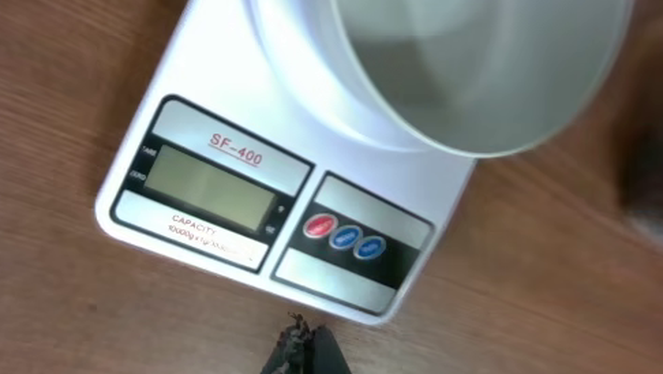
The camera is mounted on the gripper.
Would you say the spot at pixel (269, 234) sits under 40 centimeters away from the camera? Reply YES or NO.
YES
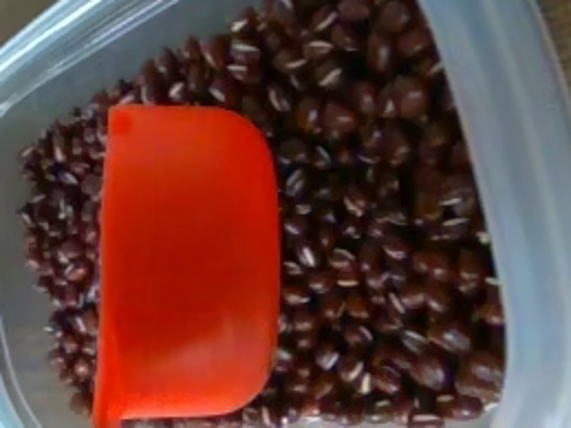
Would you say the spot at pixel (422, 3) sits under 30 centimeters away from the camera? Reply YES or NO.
YES
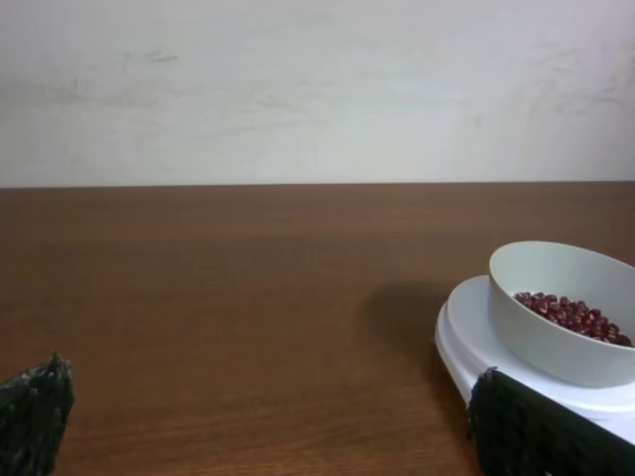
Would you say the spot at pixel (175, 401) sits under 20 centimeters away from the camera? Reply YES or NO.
NO
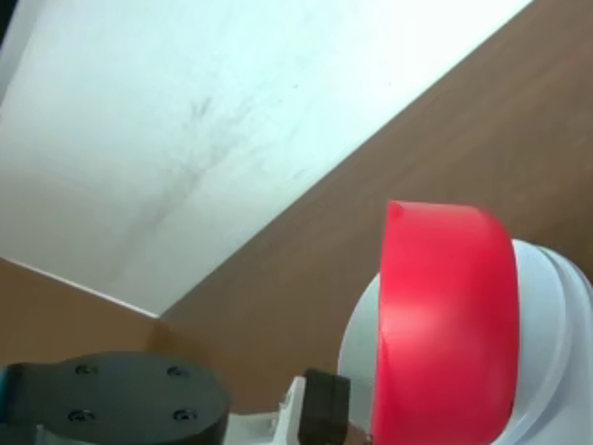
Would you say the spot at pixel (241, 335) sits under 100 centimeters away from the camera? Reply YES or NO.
YES
